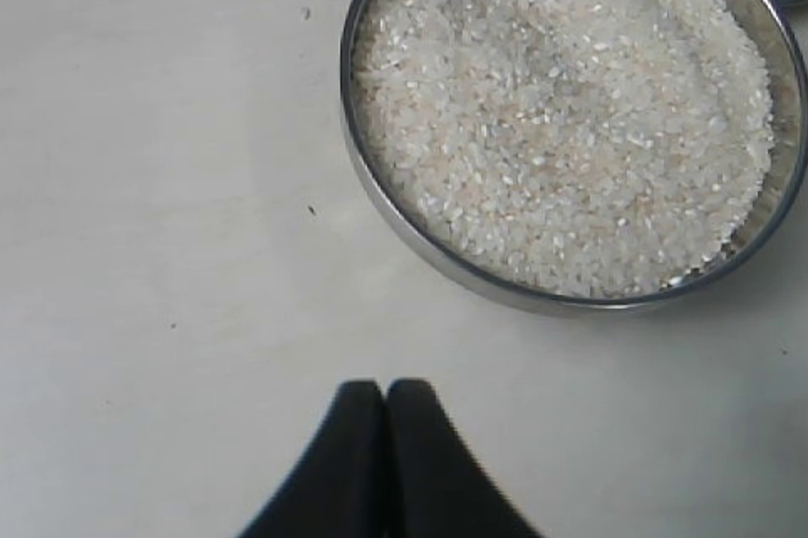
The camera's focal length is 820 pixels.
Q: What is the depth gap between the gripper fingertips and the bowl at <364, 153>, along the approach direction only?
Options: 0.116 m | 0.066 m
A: 0.116 m
